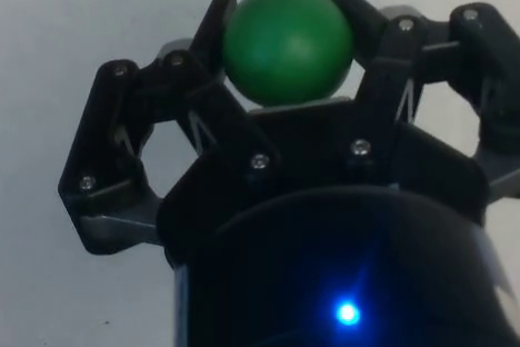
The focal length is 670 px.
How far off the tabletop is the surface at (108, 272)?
0.0 inches

